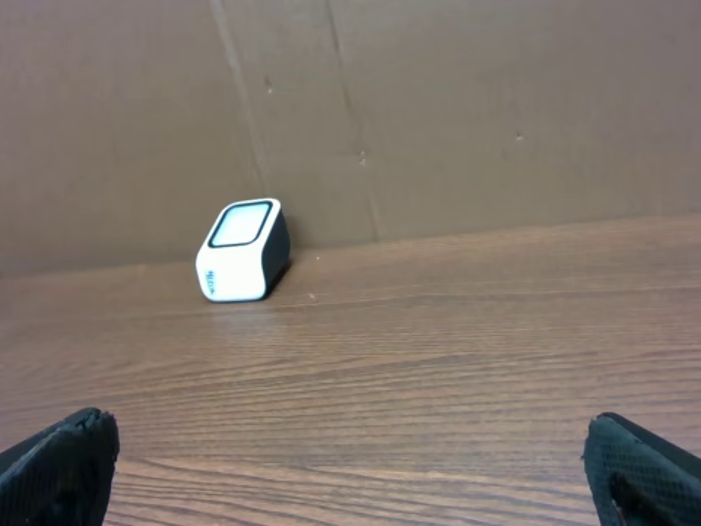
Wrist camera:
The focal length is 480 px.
In this picture, how far from the camera is the surface at [529, 119]? Tell me briefly.
Answer:
54.7 cm, roughly.
Depth estimate for the surface at [262, 228], please. Answer in a sentence.
Answer:
It's roughly 58.7 cm from the lens.
Looking at this photo, what's the depth of the surface at [378, 348]? Tell me briefly.
Answer:
Depth: 43.8 cm.
I'm trying to figure out if the surface at [175, 347] or the surface at [546, 303] is closer to the camera. Which? Answer in a sentence.
Answer:
The closer one is the surface at [546, 303].
Is the separation between the surface at [491, 244] and the camera under 100 cm? (yes/no)
Answer:
Yes.
